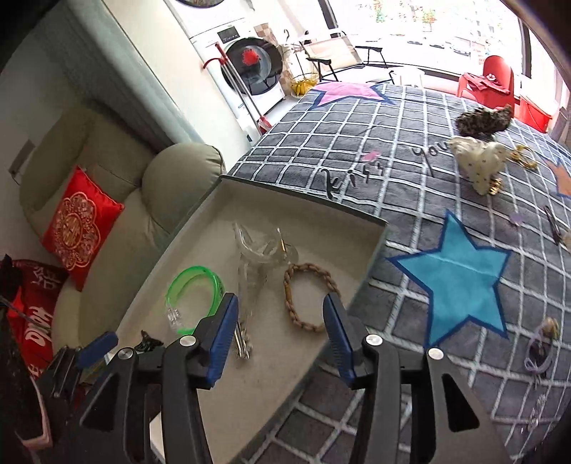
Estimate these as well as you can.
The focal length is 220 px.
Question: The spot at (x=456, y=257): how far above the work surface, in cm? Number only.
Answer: 0

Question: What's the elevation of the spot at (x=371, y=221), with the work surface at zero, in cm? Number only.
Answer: 3

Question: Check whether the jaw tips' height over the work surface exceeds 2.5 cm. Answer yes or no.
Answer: Yes

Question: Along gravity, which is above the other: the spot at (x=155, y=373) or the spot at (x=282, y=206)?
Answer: spot at (x=155, y=373)

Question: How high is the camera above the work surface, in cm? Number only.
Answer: 18

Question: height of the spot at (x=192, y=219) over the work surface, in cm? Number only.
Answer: 2

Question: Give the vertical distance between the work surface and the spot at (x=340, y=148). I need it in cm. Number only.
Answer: 0

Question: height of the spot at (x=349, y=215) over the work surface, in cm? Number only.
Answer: 3

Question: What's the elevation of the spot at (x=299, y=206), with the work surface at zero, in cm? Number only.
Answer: 2

